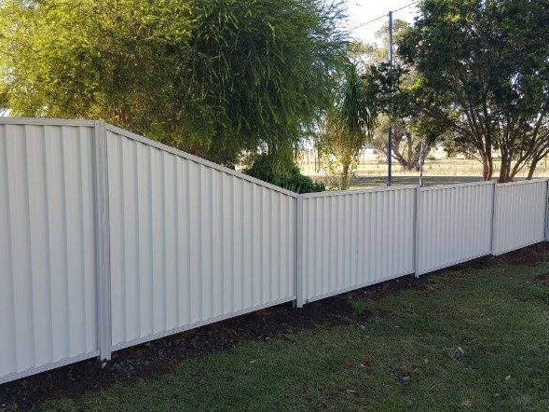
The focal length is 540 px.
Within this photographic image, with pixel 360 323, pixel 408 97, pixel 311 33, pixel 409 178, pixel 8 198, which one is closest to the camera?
pixel 8 198

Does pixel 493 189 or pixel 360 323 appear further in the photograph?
pixel 493 189

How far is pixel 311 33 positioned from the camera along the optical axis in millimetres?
7345

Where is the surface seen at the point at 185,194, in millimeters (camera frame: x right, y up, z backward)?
(-783, 103, -4727)

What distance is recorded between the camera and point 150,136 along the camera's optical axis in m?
6.65

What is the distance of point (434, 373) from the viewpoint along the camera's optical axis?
4472mm

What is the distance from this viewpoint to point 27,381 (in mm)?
3849

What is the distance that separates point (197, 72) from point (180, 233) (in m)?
2.55

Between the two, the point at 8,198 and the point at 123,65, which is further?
the point at 123,65

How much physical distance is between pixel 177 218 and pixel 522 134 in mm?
11792

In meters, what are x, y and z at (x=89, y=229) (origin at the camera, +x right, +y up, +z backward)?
(-1.41, -0.18, -4.03)

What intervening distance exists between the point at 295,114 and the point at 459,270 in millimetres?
3654

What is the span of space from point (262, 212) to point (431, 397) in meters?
2.37

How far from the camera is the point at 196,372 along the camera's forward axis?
4.28 m

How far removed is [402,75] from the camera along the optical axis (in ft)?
48.3

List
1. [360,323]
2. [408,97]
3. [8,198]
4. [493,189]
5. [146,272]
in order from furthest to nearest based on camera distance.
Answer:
1. [408,97]
2. [493,189]
3. [360,323]
4. [146,272]
5. [8,198]

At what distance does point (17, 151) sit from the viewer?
3.59 meters

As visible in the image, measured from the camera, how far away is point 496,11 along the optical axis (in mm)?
11973

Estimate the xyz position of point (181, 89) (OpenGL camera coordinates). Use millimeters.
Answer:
(-1137, 1414, -6524)

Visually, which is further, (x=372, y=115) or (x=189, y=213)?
(x=372, y=115)

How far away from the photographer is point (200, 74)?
6451mm

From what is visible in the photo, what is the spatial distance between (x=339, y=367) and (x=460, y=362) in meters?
1.10

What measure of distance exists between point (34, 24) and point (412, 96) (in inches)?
385
